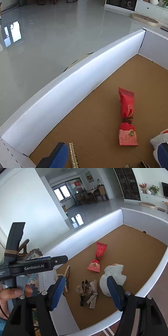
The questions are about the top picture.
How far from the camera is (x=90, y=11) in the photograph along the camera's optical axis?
106.85 inches

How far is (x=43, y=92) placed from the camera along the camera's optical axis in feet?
0.717

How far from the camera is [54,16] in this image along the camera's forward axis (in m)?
2.498

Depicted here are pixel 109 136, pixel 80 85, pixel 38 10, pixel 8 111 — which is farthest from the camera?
pixel 38 10

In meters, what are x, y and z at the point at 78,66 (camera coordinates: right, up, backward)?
(-0.011, 0.034, -0.253)

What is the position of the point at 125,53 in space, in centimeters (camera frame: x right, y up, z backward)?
(11.3, 9.0, -36.2)

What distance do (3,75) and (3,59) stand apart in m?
0.340

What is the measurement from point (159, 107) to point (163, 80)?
0.108 m

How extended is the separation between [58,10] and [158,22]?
88.00 inches

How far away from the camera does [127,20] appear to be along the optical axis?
2365 mm

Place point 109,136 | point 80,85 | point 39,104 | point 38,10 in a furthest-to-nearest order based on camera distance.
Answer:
point 38,10 > point 80,85 > point 109,136 > point 39,104

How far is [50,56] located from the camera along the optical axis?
4.738 ft

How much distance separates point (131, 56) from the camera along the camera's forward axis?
0.413 metres

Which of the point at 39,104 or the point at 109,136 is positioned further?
the point at 109,136

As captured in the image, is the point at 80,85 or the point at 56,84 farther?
the point at 80,85

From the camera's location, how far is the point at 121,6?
2831 mm

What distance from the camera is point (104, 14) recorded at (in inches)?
101.56

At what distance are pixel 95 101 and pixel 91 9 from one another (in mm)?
3213

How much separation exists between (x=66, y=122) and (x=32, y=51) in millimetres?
1503

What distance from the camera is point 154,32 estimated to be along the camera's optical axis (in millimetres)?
362

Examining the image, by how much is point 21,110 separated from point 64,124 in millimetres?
95

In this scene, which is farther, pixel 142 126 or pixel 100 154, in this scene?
pixel 142 126

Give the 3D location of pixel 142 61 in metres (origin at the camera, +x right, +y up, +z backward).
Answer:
(0.189, 0.080, -0.409)
